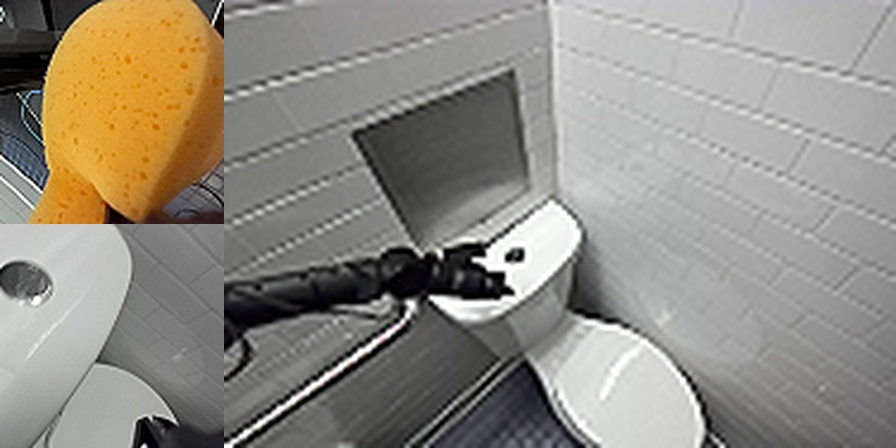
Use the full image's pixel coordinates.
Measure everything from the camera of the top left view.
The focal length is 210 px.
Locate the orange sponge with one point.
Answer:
(139, 108)

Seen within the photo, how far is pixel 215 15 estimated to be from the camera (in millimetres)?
387

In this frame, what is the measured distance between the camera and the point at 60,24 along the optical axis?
1.937 feet

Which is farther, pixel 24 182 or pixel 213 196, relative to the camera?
pixel 24 182

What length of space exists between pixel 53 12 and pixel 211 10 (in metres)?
0.411

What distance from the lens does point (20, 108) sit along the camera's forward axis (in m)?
1.070

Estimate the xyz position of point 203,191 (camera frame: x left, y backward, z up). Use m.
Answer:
(-0.328, -0.786, -0.289)

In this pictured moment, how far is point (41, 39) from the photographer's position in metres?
0.324

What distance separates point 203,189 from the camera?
2.565 feet

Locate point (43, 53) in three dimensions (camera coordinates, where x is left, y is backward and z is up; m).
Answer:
(0.114, -0.341, 0.098)

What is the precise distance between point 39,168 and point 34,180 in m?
0.113

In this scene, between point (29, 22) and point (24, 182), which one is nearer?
point (29, 22)

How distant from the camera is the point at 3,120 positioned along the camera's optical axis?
1170 mm

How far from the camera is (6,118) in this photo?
3.796 feet

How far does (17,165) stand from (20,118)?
0.347m

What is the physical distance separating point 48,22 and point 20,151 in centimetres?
86.5

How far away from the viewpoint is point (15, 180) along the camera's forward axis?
3.921ft
